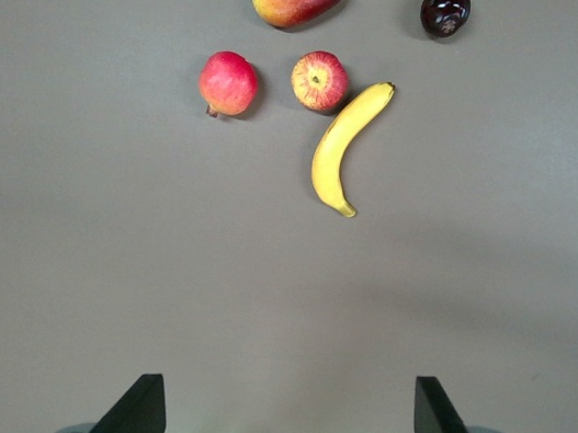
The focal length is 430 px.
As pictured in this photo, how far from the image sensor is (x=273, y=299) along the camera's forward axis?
66.4cm

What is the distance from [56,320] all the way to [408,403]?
1.958 ft

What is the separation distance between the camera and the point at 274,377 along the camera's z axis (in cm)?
68.4

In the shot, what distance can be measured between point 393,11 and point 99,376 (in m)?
0.735

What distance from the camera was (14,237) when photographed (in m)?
0.707

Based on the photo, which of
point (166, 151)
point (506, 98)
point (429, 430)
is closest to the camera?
point (429, 430)

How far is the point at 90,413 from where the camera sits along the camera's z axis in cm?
74.1

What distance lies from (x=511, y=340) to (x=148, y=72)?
0.674 metres

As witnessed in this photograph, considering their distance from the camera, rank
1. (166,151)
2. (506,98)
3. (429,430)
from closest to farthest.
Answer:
(429,430) < (506,98) < (166,151)

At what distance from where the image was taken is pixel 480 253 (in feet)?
2.000

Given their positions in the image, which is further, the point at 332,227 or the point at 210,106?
the point at 332,227

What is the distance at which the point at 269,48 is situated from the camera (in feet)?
2.000

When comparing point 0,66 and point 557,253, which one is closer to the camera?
point 557,253

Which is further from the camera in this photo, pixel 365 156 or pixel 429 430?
pixel 365 156

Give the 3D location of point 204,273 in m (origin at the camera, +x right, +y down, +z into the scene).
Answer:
(-0.132, 0.090, 0.673)

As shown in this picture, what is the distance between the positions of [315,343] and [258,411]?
0.159 m

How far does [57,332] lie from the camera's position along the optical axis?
725mm

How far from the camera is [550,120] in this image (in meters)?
0.570

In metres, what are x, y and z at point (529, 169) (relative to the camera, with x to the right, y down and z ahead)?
(0.341, -0.067, 0.583)

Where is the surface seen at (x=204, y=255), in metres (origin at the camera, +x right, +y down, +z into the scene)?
(-0.131, 0.062, 0.669)

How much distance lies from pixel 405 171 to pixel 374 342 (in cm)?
26.9

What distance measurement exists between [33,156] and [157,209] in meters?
0.208

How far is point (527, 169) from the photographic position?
584 millimetres
